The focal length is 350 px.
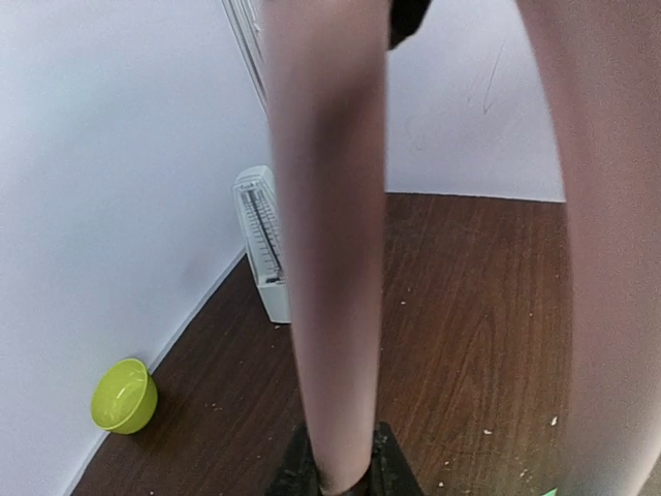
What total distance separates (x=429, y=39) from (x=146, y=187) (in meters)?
0.498

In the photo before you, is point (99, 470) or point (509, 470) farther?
point (99, 470)

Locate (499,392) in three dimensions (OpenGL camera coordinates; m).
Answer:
(0.163, -0.136, -0.312)

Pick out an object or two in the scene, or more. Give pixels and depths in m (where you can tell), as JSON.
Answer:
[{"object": "lime-green bowl", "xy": [124, 395], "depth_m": 0.416}, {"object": "pink leg tube", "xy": [331, 258]}]

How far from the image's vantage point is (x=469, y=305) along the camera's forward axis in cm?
40.3

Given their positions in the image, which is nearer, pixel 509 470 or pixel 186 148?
pixel 509 470

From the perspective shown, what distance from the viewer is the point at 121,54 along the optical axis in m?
0.386

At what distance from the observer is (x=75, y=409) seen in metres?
0.371

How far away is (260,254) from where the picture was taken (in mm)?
418

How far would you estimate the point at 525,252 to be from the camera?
1.432ft

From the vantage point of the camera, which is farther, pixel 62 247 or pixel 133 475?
pixel 62 247

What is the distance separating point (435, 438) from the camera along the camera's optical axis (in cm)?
29.8

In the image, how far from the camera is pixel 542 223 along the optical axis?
1.527 feet

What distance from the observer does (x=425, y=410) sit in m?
0.324

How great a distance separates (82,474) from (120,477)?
89 mm

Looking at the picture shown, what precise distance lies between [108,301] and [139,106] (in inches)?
11.53

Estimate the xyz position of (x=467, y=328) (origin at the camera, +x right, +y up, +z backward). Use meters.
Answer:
(0.149, -0.080, -0.381)

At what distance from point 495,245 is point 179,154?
50.8 cm
